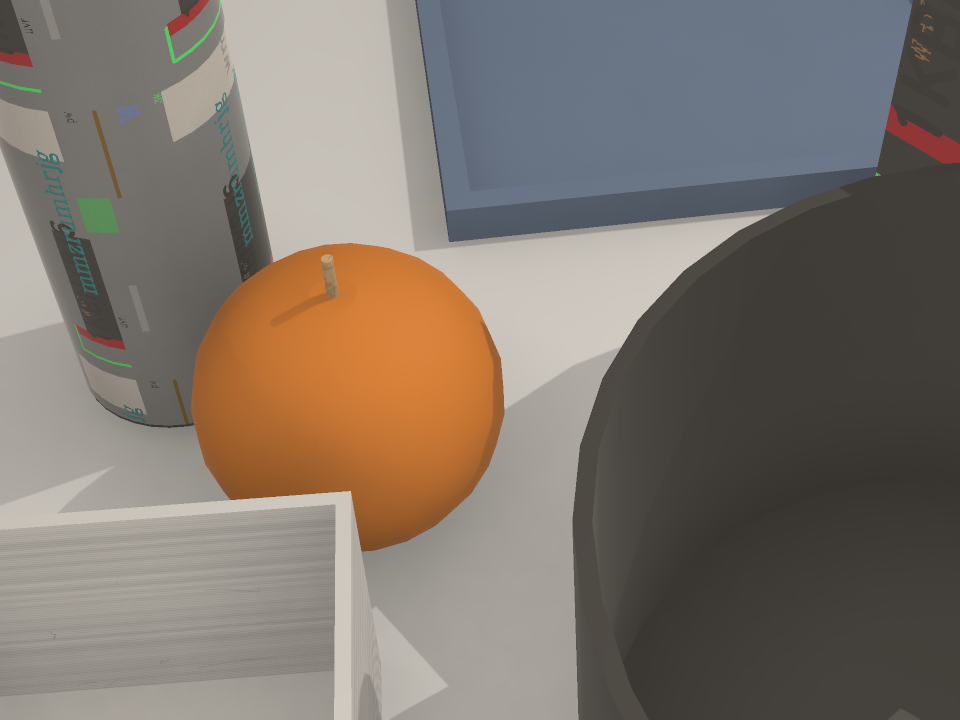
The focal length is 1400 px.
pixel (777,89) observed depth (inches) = 17.0
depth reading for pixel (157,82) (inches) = 10.9
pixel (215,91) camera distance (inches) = 11.5
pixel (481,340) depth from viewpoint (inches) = 11.9
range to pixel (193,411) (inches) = 12.0
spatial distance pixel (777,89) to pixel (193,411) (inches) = 8.7
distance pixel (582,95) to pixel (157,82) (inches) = 7.3
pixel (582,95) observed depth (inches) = 17.1
